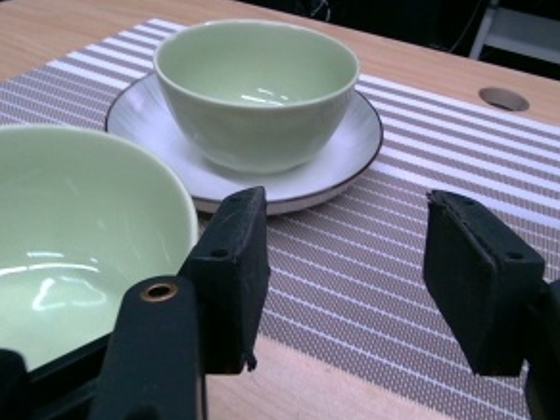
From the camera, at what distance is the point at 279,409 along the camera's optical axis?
0.566ft

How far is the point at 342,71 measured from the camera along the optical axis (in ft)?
0.88

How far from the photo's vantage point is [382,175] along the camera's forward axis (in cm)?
29.1

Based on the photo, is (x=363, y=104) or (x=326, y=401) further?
(x=363, y=104)

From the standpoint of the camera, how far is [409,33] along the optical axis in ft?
5.16

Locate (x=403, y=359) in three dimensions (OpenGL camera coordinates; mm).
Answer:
(58, -70, -190)

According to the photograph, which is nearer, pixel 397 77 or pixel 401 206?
pixel 401 206

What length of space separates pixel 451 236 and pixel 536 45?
1.84 m

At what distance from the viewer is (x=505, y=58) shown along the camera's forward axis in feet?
6.16

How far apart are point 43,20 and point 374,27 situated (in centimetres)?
157.7

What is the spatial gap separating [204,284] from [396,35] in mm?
1802

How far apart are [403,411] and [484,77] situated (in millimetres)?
380

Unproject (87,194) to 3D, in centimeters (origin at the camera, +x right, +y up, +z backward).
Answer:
(-7.6, 0.6, -17.1)

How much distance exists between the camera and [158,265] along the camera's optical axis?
0.16 meters

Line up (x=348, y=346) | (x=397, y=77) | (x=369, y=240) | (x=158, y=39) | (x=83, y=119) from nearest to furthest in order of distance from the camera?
(x=348, y=346) < (x=369, y=240) < (x=83, y=119) < (x=397, y=77) < (x=158, y=39)

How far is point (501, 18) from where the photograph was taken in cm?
153.7

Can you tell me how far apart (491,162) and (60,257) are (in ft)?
0.96

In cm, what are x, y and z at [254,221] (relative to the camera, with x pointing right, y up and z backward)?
(-0.5, -0.2, -8.8)

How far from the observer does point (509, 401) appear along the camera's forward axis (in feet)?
0.58

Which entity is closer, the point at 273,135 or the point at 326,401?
the point at 326,401

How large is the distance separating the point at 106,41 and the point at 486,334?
459 millimetres

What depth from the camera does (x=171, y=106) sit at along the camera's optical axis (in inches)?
9.27

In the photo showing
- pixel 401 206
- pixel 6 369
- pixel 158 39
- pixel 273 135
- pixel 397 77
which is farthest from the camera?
pixel 158 39
